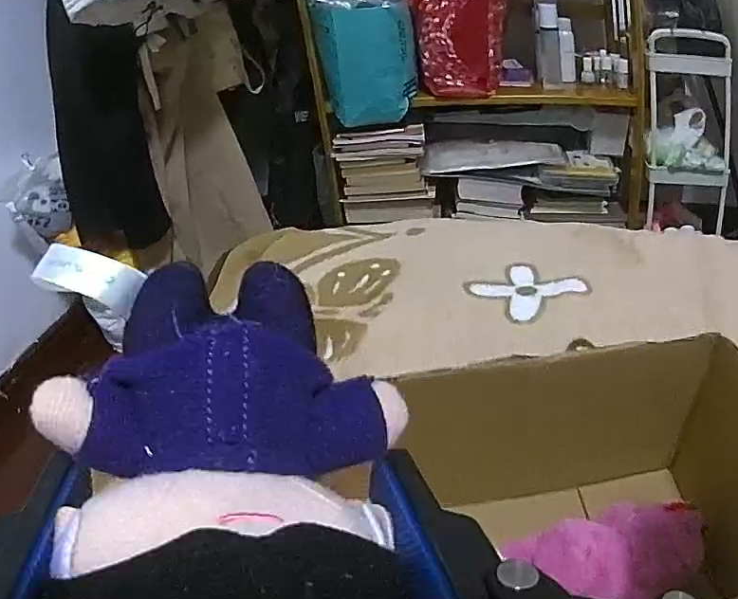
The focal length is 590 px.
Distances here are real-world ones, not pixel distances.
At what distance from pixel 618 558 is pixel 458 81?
103.0 cm

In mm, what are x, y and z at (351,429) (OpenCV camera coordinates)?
(-3, 24, 109)

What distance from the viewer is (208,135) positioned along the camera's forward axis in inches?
43.33

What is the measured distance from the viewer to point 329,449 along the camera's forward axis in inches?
4.19

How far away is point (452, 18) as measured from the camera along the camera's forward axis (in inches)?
41.22

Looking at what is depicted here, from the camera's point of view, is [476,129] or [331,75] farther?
[476,129]

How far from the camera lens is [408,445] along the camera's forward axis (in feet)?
0.974

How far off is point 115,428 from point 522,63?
1.325 metres

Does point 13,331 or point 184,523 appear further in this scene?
point 13,331

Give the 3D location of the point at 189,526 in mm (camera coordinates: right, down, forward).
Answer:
(-25, 34, 79)

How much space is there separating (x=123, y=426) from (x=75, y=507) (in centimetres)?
1.8

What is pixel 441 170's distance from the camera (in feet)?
4.001

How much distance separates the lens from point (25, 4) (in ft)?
3.270

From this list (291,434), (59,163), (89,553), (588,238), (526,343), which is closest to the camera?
(89,553)

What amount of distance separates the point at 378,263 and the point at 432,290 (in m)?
0.091

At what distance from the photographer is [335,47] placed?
104.9cm

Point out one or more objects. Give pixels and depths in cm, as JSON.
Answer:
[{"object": "pink plush", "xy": [608, 552], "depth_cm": 25.4}]

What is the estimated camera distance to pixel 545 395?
11.29 inches
